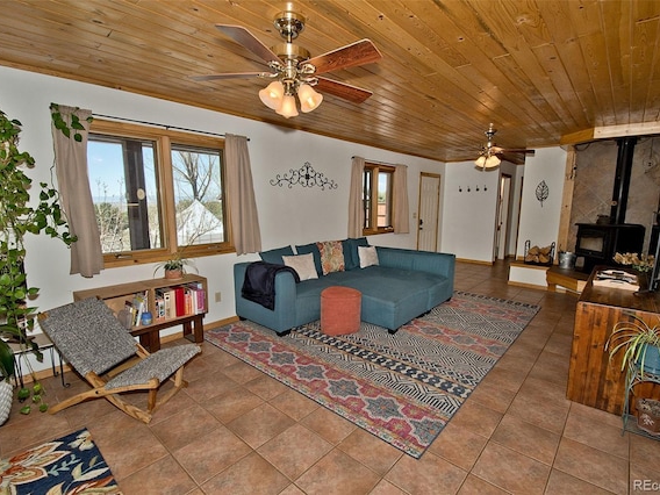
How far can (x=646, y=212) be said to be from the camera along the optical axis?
4809mm

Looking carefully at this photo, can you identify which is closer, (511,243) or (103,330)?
(103,330)

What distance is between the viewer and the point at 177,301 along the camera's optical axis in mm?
3362

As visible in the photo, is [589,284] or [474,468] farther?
[589,284]

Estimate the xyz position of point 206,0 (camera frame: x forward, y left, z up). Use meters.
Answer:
(1.71, 0.62, 1.25)

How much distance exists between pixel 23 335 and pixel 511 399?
144 inches

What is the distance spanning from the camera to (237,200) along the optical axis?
3.92 m

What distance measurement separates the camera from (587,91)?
2990mm

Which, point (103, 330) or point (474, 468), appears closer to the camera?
point (474, 468)

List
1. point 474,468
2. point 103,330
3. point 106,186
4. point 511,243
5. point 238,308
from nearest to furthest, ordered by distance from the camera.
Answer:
point 474,468, point 103,330, point 106,186, point 238,308, point 511,243

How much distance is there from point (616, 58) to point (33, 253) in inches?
182

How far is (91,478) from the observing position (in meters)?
1.87

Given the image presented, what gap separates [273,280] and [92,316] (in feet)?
5.12

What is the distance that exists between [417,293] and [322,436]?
2.25 m

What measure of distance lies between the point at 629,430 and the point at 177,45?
12.9ft

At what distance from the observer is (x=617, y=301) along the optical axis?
8.06 ft

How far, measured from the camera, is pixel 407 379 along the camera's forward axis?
2807mm

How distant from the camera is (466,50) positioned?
7.25 ft

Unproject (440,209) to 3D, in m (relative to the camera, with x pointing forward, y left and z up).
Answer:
(8.16, -2.73, 0.92)

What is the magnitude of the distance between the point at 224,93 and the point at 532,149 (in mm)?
5427

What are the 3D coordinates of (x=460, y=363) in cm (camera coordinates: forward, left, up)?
(309, -121, -107)

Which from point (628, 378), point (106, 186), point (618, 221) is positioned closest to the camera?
point (628, 378)

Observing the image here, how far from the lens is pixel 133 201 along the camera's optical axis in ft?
11.1
